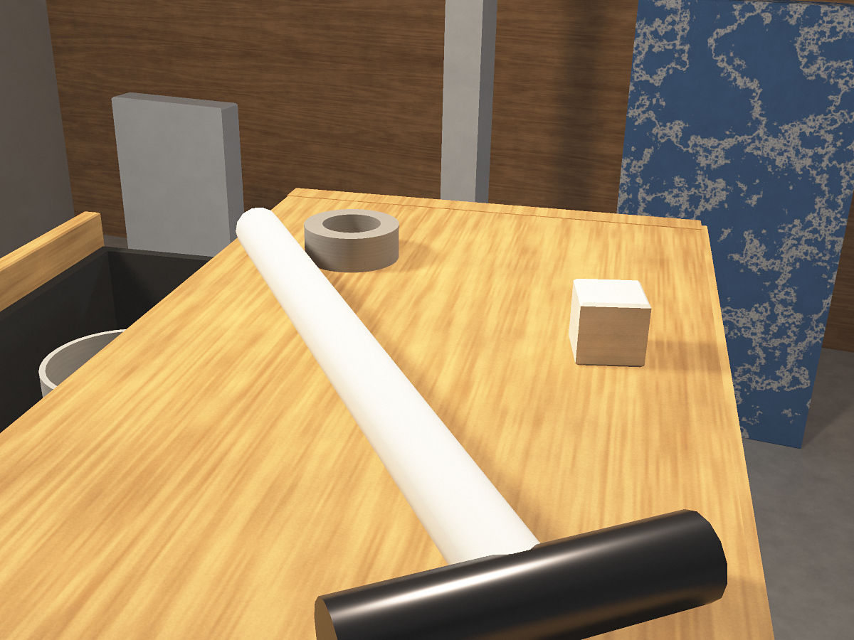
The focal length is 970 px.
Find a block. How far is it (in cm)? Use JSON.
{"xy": [609, 323], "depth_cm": 41.0}
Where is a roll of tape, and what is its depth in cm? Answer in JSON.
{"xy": [351, 245], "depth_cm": 50.9}
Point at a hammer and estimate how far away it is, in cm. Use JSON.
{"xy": [469, 508], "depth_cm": 27.8}
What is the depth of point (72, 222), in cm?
64.4
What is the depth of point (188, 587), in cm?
28.2
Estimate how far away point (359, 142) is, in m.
3.788
